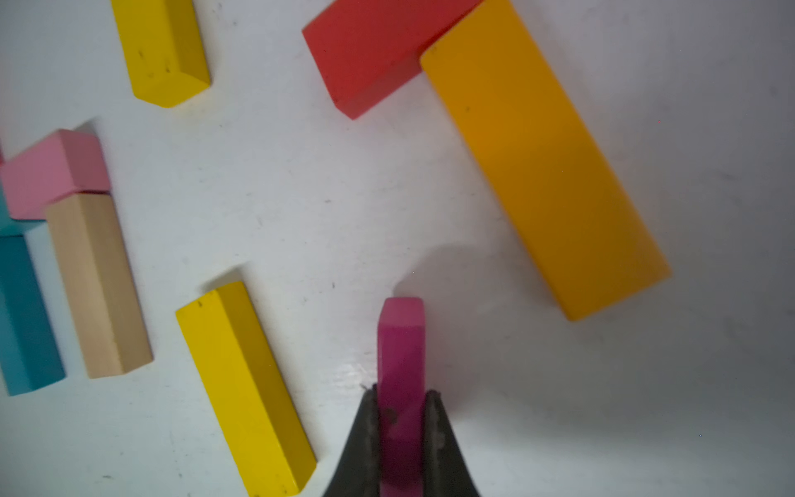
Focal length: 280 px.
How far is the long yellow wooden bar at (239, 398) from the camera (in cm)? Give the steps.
True size ≈ 3.2 cm
Endpoints: (214, 409), (283, 380)
Apparent size = √((283 - 214)² + (409 - 380)²) = 75 px
Distance = focal length × true size / apparent size = 280 × 3.2 / 75 = 11.9 cm
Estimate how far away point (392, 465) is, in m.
0.066
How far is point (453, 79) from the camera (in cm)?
8.6
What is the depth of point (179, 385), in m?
0.153
